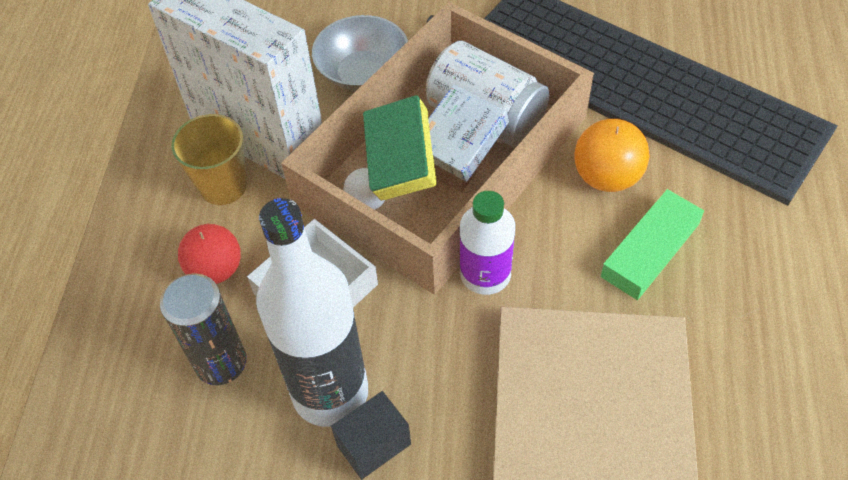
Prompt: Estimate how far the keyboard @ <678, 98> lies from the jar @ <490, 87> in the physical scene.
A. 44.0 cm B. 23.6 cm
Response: B.

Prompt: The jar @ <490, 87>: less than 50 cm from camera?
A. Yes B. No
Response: B.

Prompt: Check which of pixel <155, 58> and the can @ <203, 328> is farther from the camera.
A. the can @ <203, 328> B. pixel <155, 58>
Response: B.

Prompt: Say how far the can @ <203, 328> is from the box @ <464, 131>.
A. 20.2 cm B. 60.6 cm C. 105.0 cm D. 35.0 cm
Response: D.

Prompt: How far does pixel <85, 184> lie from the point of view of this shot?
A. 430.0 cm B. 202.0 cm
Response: B.

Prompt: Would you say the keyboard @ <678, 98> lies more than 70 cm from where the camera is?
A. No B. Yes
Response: B.

